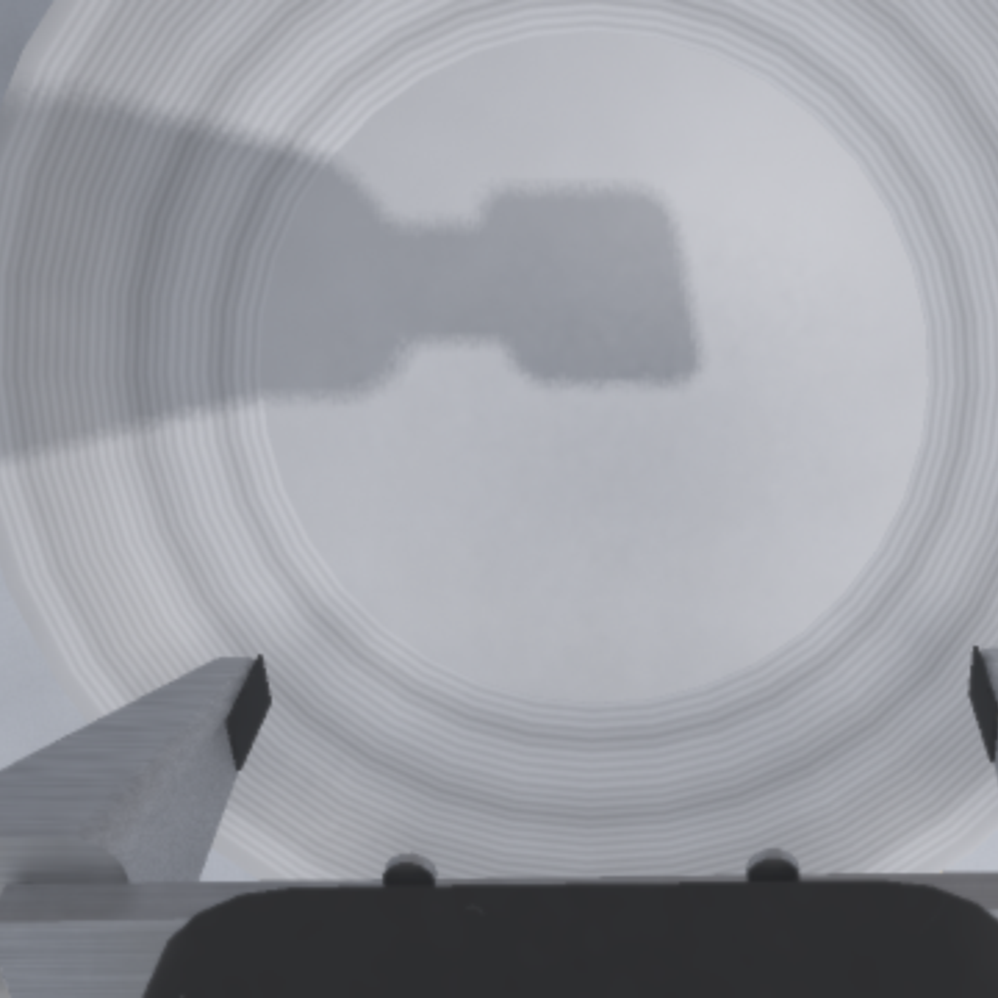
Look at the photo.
**Lateral offset, tool tip to the plate near (589, 406)?**
0.9 cm to the left.

**Give the up/down error between the gripper's forward axis and the plate near (589, 406), measured in the wrist camera view.**
0.4 cm up.

**Measure how far the point at (971, 783) is from the gripper's fingertips.**
8.6 cm.

**Relative to the gripper, how far over to the left or right is the point at (514, 397)?**
2.2 cm to the left.

**Under 4.8 cm from my fingertips to the point at (284, 638)?**
No.

**From the hand camera, give the point at (514, 397)'s vertical offset from the gripper centerline.**
0.6 cm up.

**Approach-axis distance from fingertips to the plate near (589, 406), please.**
7.6 cm.

**How far must the end effector move forward until its tips are level with the point at (514, 397)?**
7.7 cm.

